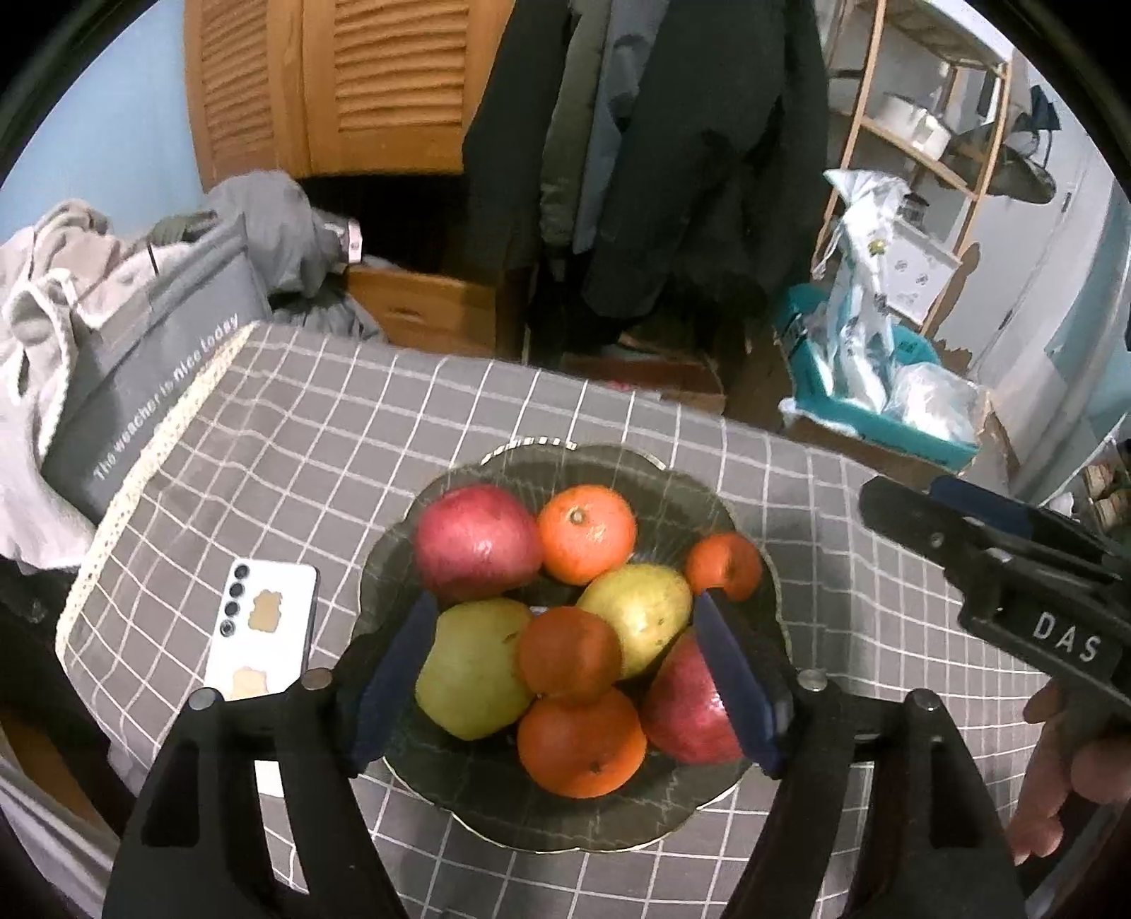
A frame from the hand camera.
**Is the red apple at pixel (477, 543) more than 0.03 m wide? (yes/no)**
Yes.

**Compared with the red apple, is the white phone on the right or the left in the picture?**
Left.

